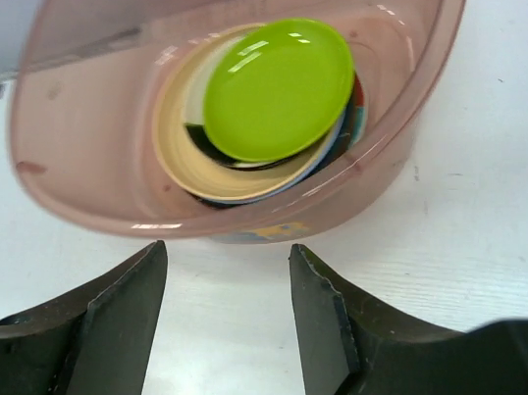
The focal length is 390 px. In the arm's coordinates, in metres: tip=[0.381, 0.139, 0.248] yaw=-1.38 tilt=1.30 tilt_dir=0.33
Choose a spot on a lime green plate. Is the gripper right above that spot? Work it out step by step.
Lime green plate: pixel (278, 87)
Spot straight below the gripper: (349, 317)
Error right in the picture ≈ -0.032 m
Error up in the picture ≈ 0.204 m
Picture right, in the arm's axes = (cos(yaw), sin(yaw)) = (cos(-1.38), sin(-1.38)) = (0.190, -0.982)
Picture up, in the arm's axes = (-sin(yaw), cos(yaw)) = (0.982, 0.190)
Move = error right * picture right + error up * picture up = -0.032 * (0.190, -0.982) + 0.204 * (0.982, 0.190) = (0.194, 0.070) m
New position = tip + move = (0.381, 0.139) + (0.194, 0.070) = (0.575, 0.209) m
Length of the move = sqrt(0.194^2 + 0.070^2) = 0.206 m
Lined up (within 0.02 m)? 0.206 >= 0.02, so no
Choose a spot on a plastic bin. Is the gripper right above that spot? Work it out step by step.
Plastic bin: pixel (77, 166)
Spot straight below the gripper: (349, 317)
Error right in the picture ≈ -0.238 m
Error up in the picture ≈ 0.148 m
Picture right, in the arm's axes = (cos(yaw), sin(yaw)) = (cos(-1.38), sin(-1.38)) = (0.190, -0.982)
Picture up, in the arm's axes = (-sin(yaw), cos(yaw)) = (0.982, 0.190)
Move = error right * picture right + error up * picture up = -0.238 * (0.190, -0.982) + 0.148 * (0.982, 0.190) = (0.100, 0.262) m
New position = tip + move = (0.381, 0.139) + (0.100, 0.262) = (0.481, 0.401) m
Length of the move = sqrt(0.100^2 + 0.262^2) = 0.280 m
Lined up (within 0.02 m)? 0.280 >= 0.02, so no
